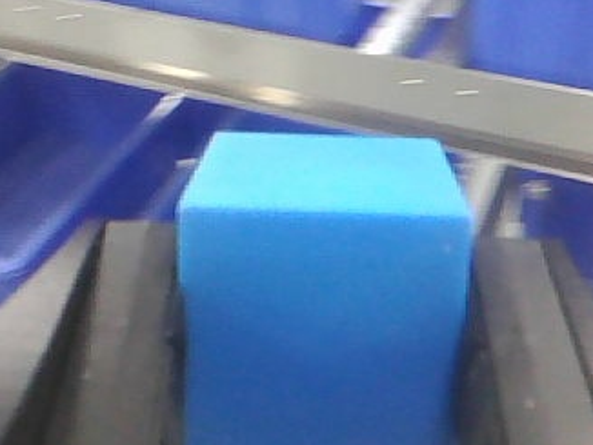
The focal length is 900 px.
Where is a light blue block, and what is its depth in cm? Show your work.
Location: (322, 295)
Endpoints: (182, 297), (467, 309)
Size in pixels = √((467 − 182)² + (309 − 297)²) = 285 px
Physical size ≈ 3.3 cm
Distance from the camera = focal length × physical size ÷ size in pixels = 900 × 3.3 ÷ 285 = 10.4 cm
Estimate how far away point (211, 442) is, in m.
0.11
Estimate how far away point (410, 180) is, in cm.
10.8
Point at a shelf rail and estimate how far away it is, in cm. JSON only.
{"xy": [284, 79], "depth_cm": 97.0}
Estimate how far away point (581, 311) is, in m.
0.10
